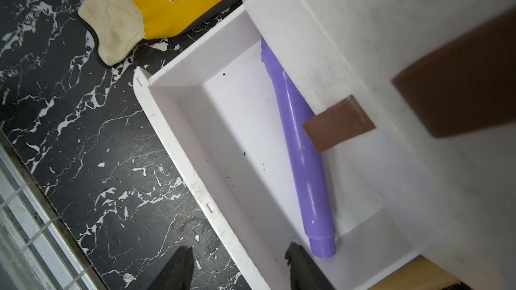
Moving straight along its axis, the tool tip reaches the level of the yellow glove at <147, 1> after two hundred fifteen millimetres.
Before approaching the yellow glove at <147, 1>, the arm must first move one hundred sixteen millimetres to the left and one hundred twenty-one millimetres up.
